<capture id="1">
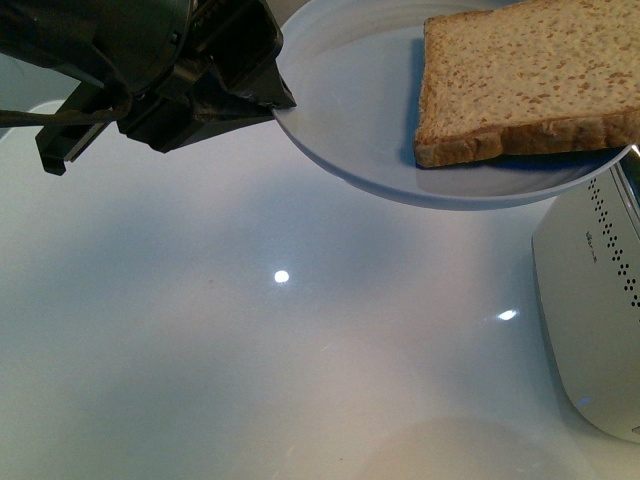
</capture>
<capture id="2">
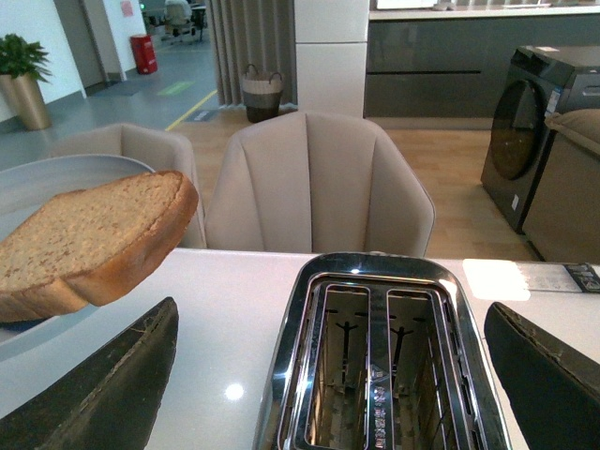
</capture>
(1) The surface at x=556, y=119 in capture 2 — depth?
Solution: 1.629m
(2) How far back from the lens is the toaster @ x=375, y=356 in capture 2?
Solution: 0.267m
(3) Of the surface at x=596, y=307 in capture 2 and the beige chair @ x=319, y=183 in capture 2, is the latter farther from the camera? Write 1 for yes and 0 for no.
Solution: 1
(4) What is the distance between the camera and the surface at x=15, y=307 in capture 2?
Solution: 0.188m
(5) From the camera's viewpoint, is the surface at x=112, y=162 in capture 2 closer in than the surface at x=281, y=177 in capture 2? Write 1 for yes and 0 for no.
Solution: 1
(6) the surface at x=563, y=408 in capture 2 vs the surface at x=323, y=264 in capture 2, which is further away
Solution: the surface at x=323, y=264 in capture 2
